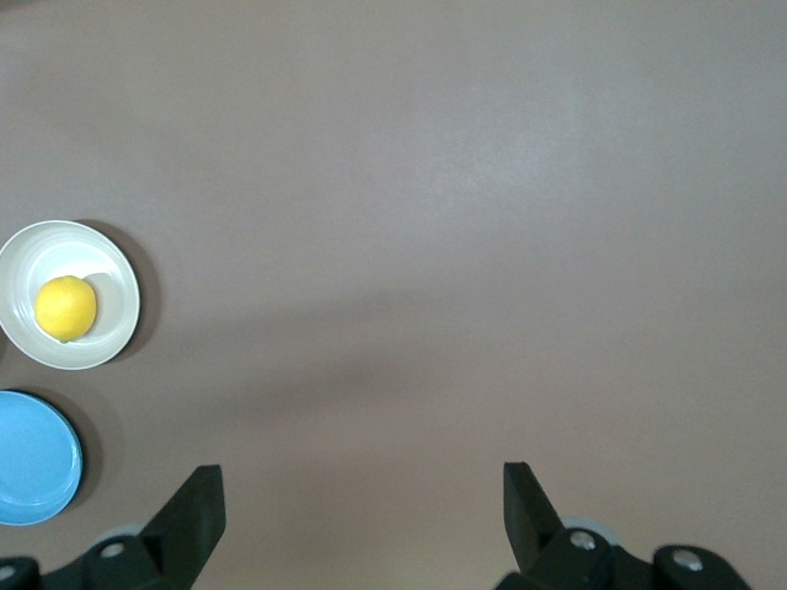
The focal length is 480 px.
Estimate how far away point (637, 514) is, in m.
0.644
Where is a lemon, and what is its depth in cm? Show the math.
Location: (67, 298)
Opposite edges: (51, 336), (80, 279)
Size in the image = √((80 − 51)² + (336 − 279)²) = 64 px
Actual size ≈ 8.0 cm
Distance from the camera = focal length × actual size / size in the image = 480 × 8.0 / 64 = 60.0 cm
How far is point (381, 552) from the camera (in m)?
0.673
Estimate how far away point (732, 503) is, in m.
0.634
